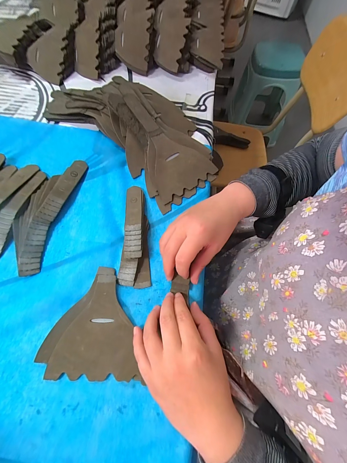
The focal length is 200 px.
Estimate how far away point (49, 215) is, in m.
0.32
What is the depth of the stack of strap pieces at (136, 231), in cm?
30.9
